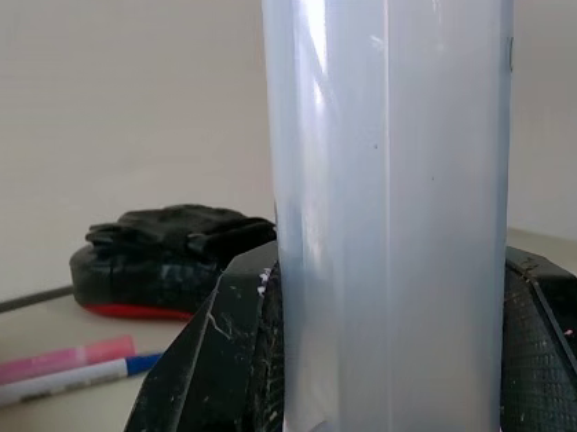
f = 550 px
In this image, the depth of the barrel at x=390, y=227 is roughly 6.9cm.
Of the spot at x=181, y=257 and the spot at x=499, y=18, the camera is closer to the spot at x=499, y=18.
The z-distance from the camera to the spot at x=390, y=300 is 7.1cm.
